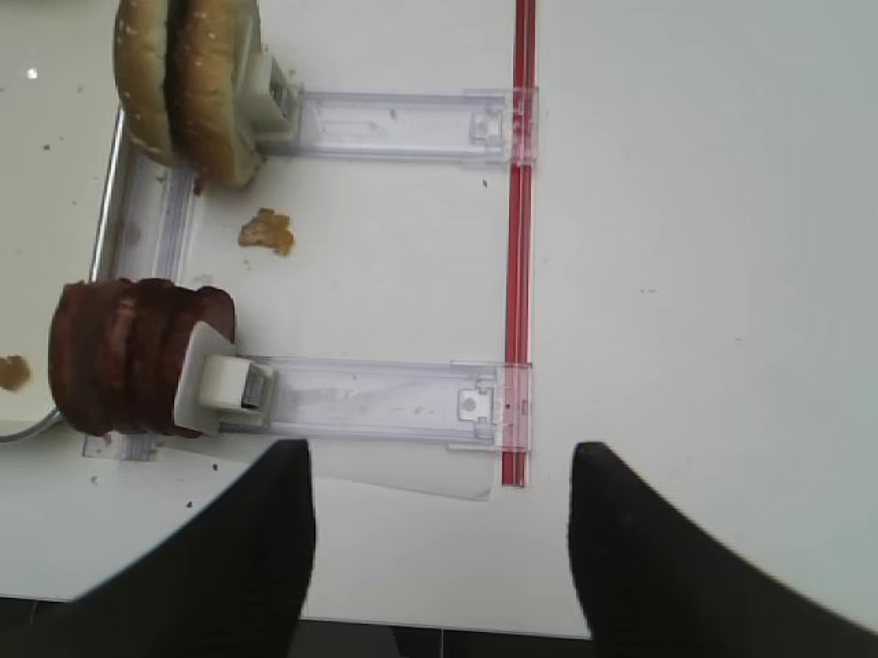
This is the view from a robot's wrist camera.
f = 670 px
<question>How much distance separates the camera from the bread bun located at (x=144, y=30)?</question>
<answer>approx. 9.4 inches</answer>
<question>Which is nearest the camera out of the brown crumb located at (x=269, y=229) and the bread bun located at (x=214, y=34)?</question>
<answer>the bread bun</answer>
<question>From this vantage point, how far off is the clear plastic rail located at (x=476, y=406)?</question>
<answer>approx. 11.5 inches</answer>
